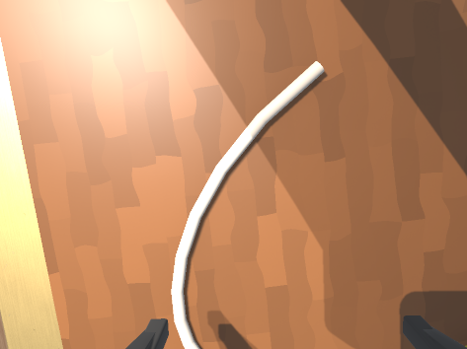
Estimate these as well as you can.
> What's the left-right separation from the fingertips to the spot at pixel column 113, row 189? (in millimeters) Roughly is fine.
78 millimeters left
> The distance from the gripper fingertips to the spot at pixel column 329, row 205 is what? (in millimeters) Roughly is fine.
around 64 millimeters
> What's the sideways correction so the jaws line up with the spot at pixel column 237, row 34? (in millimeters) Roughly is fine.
18 millimeters left
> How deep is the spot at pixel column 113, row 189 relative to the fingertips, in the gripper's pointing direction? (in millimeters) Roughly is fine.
around 45 millimeters
